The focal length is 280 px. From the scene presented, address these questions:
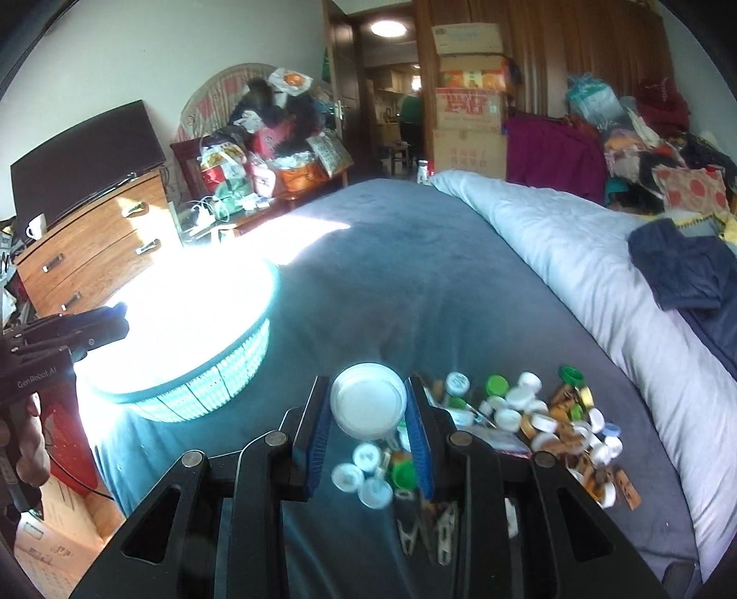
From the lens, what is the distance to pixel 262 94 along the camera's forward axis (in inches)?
52.73

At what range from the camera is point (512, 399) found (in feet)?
1.004

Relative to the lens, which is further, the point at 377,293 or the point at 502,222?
the point at 502,222

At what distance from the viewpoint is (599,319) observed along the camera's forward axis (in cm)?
36.6

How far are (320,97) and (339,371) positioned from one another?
2243 millimetres

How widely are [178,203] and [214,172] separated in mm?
277

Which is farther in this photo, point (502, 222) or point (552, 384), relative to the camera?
point (502, 222)

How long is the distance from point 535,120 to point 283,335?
1.682 meters

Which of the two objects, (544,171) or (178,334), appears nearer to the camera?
(178,334)

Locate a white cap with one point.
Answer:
(369, 407)

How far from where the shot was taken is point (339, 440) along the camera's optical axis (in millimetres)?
294

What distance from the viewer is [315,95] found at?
167.3cm

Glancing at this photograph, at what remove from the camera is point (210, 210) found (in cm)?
127.6

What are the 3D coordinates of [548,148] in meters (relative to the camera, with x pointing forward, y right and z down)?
(1.065, 0.937, -0.852)

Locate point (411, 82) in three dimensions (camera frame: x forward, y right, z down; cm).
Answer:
(310.2, 63.6, -335.8)

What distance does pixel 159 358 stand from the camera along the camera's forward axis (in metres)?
0.392

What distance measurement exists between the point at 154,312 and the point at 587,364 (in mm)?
770

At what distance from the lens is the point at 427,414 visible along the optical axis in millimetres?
88
